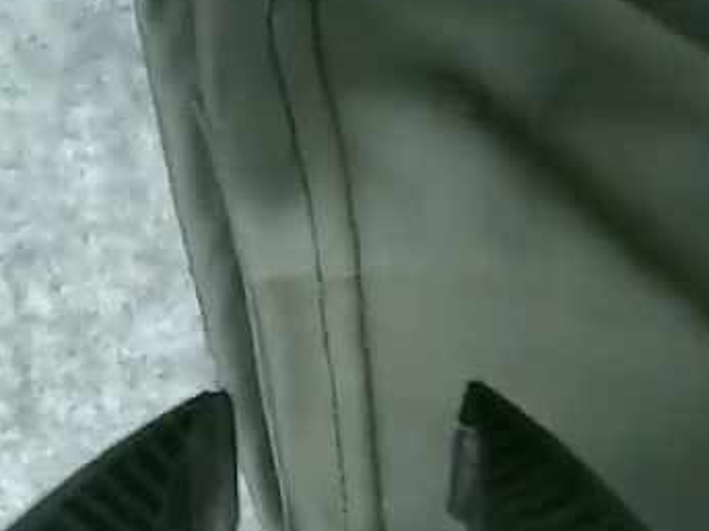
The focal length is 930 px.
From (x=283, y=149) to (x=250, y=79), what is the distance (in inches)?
0.47

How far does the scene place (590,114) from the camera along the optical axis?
15.1cm

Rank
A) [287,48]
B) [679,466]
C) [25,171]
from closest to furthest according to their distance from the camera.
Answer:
[287,48]
[25,171]
[679,466]

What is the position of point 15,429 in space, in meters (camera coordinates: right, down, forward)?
(-0.069, 0.033, 0.185)

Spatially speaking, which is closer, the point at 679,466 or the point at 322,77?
the point at 322,77

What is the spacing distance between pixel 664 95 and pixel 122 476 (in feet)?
0.332

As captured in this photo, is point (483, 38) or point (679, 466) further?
point (679, 466)

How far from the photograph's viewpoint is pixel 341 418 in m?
0.168

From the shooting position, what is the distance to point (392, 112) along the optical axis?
144 millimetres

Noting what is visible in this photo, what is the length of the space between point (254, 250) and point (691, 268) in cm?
7.5

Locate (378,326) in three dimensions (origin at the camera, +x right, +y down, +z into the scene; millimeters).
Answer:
(4, 10, 160)

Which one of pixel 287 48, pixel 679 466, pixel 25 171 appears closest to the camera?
pixel 287 48

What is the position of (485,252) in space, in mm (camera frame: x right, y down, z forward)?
(22, -2, 156)

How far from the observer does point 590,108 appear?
15.0cm

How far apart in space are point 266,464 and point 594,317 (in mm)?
66

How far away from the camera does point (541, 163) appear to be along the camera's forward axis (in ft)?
0.499

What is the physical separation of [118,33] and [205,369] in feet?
0.222

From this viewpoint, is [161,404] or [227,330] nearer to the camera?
[227,330]

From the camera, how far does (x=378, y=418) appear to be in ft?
0.553

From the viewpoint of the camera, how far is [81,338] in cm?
17.6

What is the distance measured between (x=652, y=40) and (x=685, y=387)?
6.4 cm

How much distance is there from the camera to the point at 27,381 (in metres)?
0.180

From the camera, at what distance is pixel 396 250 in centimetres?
15.4
